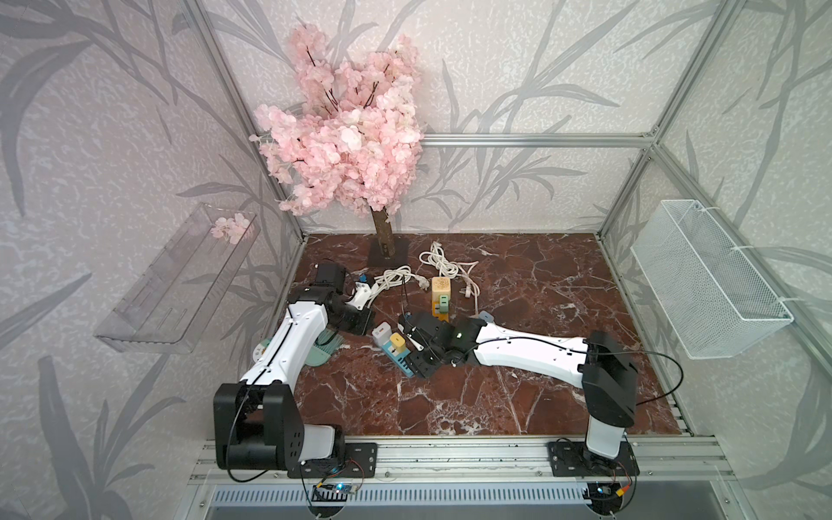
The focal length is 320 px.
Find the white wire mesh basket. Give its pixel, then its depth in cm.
(721, 310), 61.7 cm
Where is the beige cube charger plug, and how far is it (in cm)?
(441, 285), 97.1 cm
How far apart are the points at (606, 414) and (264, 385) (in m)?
0.492
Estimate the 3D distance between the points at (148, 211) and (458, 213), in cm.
87.5
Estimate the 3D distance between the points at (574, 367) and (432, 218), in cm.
84.9
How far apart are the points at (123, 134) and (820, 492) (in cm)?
141.1
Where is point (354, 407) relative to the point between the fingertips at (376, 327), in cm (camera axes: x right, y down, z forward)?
-5.8, 20.7, -0.8
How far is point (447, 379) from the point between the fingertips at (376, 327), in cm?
24.4
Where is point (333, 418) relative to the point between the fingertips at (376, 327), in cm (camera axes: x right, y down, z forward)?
-10.7, 22.9, -2.5
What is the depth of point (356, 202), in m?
0.910
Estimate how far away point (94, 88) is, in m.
0.527
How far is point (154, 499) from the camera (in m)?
0.640
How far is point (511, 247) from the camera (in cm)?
118.9
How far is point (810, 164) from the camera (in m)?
0.585
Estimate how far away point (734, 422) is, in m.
0.730
